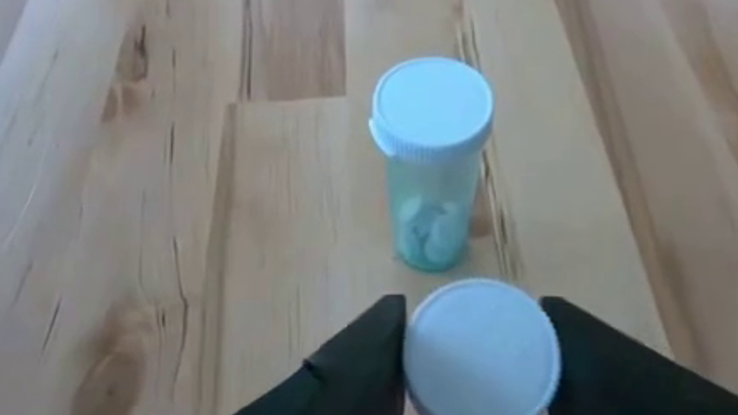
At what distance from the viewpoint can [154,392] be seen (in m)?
0.153

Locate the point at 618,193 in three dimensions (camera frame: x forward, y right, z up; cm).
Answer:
(17.1, 8.2, 0.5)

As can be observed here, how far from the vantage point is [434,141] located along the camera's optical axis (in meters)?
0.115

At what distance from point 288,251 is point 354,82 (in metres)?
0.073

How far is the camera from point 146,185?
7.55 inches

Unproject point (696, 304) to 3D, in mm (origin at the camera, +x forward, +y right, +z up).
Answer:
(148, 95, -28)

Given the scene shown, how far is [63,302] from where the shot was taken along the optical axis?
0.171 m

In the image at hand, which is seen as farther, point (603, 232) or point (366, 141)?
point (366, 141)

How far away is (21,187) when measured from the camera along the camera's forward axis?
19.6 centimetres

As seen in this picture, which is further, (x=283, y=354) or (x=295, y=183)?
(x=295, y=183)

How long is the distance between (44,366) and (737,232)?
208 mm

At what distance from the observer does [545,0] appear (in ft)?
0.741

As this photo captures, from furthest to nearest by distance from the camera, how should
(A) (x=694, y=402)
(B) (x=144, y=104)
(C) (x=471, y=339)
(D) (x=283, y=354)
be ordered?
(B) (x=144, y=104), (D) (x=283, y=354), (C) (x=471, y=339), (A) (x=694, y=402)

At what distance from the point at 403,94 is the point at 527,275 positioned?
0.232 ft

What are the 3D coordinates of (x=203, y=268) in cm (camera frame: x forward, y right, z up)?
(17.2, -4.9, -1.9)

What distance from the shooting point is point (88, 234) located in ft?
0.601

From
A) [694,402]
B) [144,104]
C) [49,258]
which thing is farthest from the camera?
[144,104]

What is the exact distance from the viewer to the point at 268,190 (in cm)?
18.6

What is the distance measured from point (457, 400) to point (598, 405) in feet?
0.070

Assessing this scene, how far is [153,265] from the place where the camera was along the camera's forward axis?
0.174 m

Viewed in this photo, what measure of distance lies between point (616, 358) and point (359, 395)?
37 millimetres

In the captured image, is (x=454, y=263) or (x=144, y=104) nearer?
(x=454, y=263)
